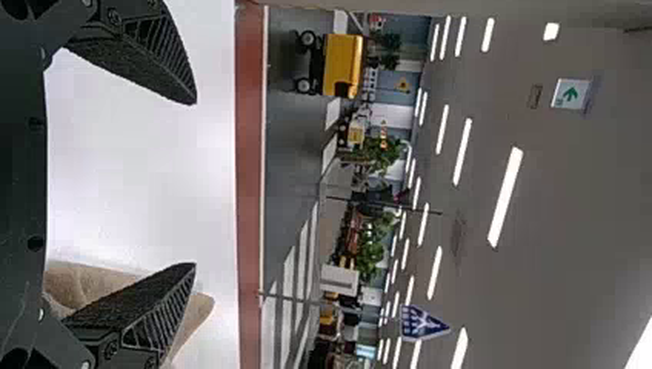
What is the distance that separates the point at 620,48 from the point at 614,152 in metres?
0.776

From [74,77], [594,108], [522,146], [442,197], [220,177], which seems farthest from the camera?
[442,197]

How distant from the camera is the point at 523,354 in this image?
317.6 cm

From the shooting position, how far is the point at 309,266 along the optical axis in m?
6.829

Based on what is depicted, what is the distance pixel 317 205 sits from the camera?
678.2 cm

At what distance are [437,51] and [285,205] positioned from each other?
9011 millimetres

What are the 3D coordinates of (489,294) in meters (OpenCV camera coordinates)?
(2.076, 1.414, 4.199)

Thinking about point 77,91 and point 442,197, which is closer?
point 77,91

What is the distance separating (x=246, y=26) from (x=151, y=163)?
2.431 meters

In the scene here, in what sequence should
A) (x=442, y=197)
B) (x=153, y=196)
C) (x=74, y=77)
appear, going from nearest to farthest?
(x=74, y=77)
(x=153, y=196)
(x=442, y=197)

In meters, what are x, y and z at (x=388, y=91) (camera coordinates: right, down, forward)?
(2.706, -4.000, 14.509)

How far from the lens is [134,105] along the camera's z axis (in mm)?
351

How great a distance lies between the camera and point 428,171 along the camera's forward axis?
9.793 metres

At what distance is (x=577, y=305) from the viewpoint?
2504 mm

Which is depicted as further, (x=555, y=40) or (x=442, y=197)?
(x=442, y=197)

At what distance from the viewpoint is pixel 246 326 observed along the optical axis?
3489mm

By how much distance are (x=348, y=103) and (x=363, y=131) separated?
1.344m

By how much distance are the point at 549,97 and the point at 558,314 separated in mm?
2065

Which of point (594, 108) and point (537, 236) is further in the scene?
point (537, 236)

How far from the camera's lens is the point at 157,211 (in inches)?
16.30

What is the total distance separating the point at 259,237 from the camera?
3.480 metres

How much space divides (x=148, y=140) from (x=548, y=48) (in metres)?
4.250

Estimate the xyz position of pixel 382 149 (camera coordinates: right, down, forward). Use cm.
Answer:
(158.8, -94.5, 947.8)
